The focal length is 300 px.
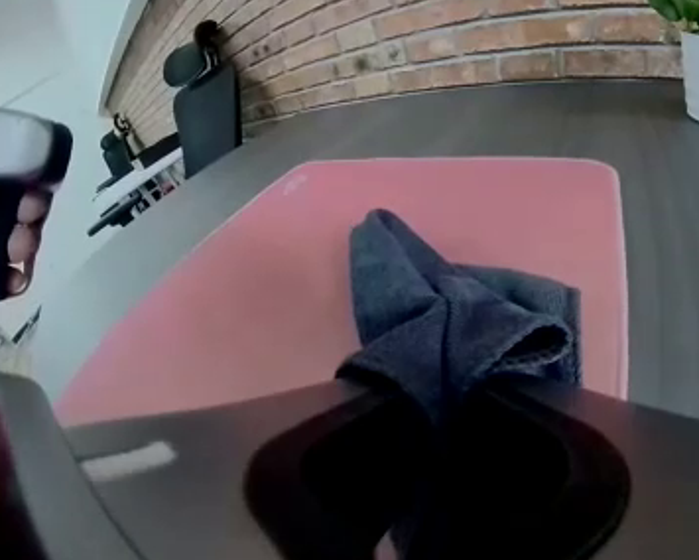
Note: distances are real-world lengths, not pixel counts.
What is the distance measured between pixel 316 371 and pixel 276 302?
0.07m

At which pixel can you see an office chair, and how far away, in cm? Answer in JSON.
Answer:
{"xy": [201, 99], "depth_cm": 91.5}

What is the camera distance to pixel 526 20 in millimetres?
301

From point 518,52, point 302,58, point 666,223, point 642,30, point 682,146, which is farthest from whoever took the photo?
point 302,58

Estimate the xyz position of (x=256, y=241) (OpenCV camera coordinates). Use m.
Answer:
(-0.095, -0.037, 0.313)

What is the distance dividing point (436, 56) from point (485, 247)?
0.50m

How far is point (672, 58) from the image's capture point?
18.1 cm

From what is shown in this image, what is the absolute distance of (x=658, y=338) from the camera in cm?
9.0

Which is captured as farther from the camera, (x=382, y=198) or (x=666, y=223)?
(x=382, y=198)

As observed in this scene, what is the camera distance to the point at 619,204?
0.14 m

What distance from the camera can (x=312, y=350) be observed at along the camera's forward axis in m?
0.18

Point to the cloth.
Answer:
(451,302)

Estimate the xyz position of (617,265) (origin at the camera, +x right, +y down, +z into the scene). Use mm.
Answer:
(145, -1, 121)

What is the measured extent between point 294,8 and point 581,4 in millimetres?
660

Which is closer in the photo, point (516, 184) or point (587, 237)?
point (587, 237)

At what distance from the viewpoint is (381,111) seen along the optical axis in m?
0.52

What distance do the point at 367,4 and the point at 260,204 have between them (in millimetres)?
481

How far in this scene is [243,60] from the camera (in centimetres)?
83.3

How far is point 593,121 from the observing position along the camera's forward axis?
0.22 metres
